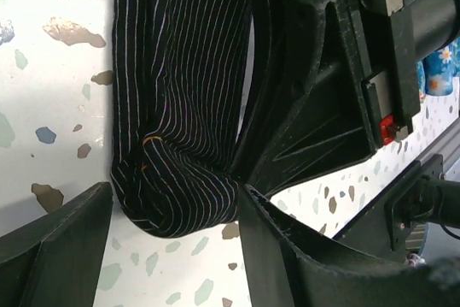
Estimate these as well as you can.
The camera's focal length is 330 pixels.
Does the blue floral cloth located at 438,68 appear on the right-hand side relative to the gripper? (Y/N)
Y
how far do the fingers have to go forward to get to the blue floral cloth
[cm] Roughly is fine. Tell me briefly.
About 25 cm along the axis.
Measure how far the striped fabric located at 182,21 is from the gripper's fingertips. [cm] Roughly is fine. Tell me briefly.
Something like 11 cm.
